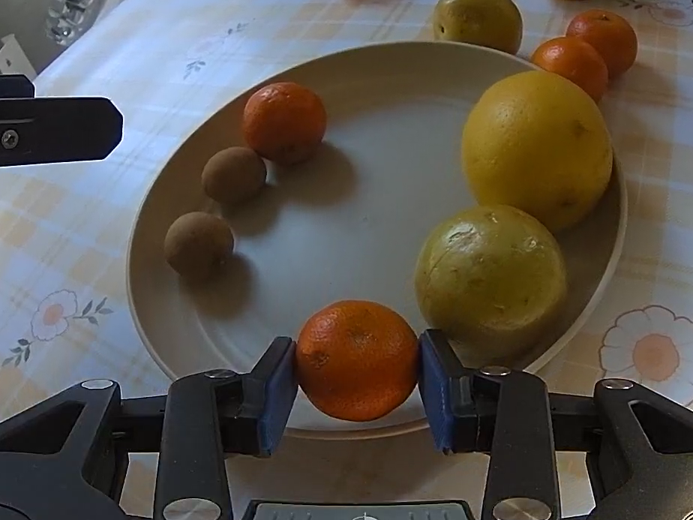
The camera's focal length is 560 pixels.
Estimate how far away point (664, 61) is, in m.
0.26
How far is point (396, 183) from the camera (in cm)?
23.9
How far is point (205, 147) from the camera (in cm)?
26.0
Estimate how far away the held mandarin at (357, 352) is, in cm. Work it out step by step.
Physical size ~ 2.9 cm
Opposite edges: (357, 299), (357, 422)
Size in pixels = 422 - 299 = 123 px
Depth = focal length * physical size / size in pixels = 560 * 2.9 / 123 = 13.2 cm
